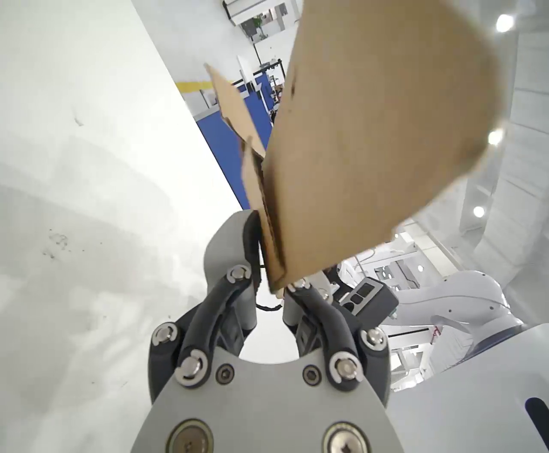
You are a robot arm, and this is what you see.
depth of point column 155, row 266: 0.25 meters.
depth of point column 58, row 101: 0.18 meters.
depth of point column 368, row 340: 0.07 meters.
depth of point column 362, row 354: 0.07 meters.
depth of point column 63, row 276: 0.16 meters.
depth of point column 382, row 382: 0.06 meters.
